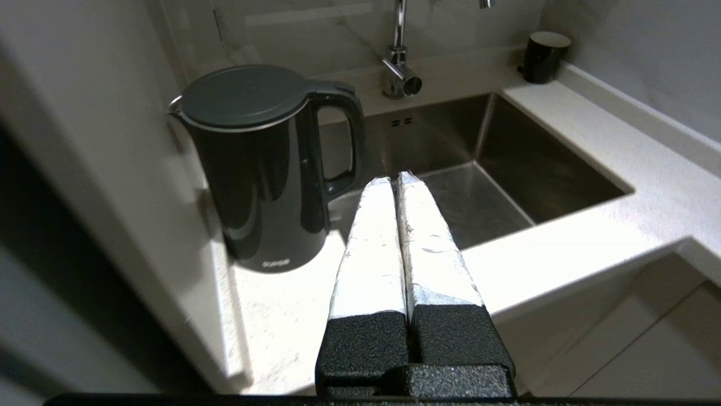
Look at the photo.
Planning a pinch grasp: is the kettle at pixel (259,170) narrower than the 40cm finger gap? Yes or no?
Yes
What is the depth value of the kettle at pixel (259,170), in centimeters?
About 38.0cm
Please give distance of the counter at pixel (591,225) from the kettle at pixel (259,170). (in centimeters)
About 50.6cm
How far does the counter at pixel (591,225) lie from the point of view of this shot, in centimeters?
About 56.9cm
